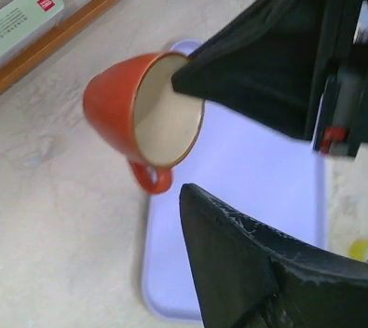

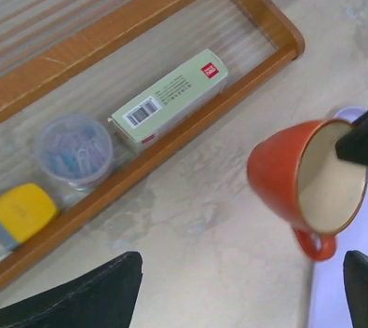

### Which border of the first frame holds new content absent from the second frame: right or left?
right

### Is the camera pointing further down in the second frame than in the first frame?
no

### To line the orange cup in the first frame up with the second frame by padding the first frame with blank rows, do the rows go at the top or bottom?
top

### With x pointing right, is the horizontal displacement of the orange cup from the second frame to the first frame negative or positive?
negative

